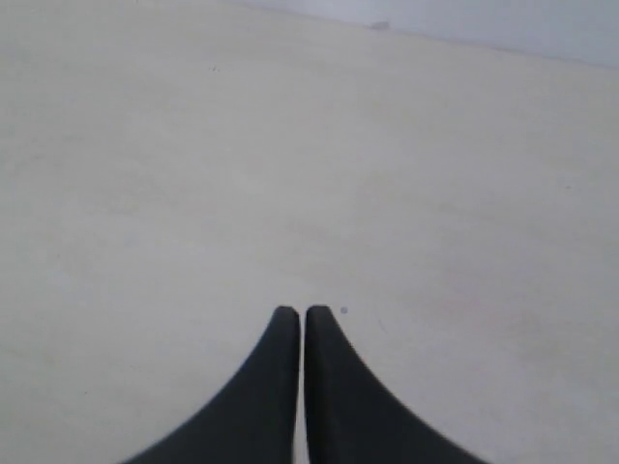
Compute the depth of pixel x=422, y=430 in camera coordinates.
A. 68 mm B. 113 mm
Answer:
A. 68 mm
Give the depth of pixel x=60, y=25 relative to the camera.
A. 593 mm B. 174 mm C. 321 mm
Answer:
A. 593 mm
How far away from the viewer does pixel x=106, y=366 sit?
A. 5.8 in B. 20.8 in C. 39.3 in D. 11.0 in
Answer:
D. 11.0 in
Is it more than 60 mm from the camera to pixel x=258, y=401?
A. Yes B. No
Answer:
A. Yes
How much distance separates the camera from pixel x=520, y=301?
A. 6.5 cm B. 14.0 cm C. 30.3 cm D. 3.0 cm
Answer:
C. 30.3 cm
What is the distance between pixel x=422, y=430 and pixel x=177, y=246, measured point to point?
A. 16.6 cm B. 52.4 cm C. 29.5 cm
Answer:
C. 29.5 cm
